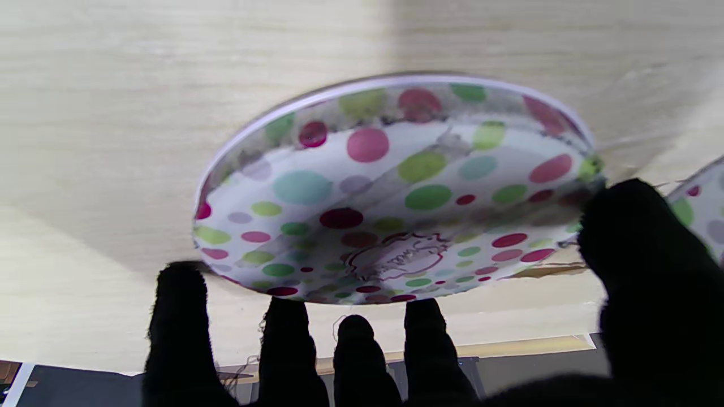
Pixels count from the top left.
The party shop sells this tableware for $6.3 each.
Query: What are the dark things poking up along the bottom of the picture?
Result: They are black fingers, likely belonging to the gripper or a gloved hand.
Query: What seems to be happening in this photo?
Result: A black-fingered hand or gripper seems to be handling a dotted, plate-like object on a pale surface.
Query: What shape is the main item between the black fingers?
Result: It looks round, appearing as an oval from this angle.
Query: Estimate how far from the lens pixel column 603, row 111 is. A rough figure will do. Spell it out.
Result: seventy-six millimetres
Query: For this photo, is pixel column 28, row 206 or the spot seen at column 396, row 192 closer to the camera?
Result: the spot seen at column 396, row 192
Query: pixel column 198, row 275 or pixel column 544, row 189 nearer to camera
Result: pixel column 544, row 189
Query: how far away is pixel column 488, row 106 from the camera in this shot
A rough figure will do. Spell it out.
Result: fifty-four millimetres
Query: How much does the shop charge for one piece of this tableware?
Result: $6.3 each
